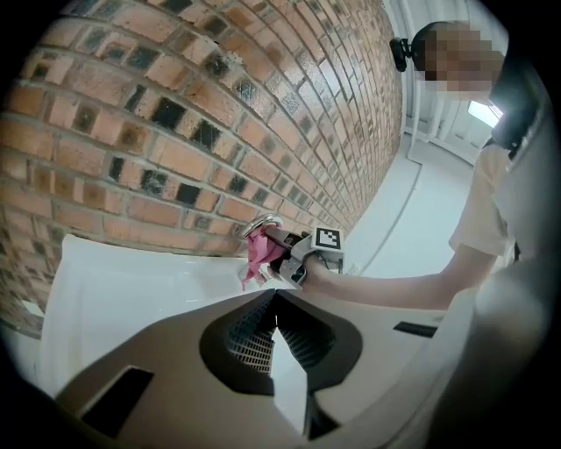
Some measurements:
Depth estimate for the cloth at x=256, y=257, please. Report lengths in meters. 0.308 meters.
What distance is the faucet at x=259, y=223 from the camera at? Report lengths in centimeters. I'd estimate 29.4 centimeters.
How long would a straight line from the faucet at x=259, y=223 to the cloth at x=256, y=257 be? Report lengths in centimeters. Around 8.4 centimeters, point to point.
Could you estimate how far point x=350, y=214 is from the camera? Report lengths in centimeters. It's roughly 103.8 centimeters from the lens.
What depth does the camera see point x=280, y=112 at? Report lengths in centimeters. 25.7 centimeters from the camera.
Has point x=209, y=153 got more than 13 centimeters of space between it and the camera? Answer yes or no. Yes
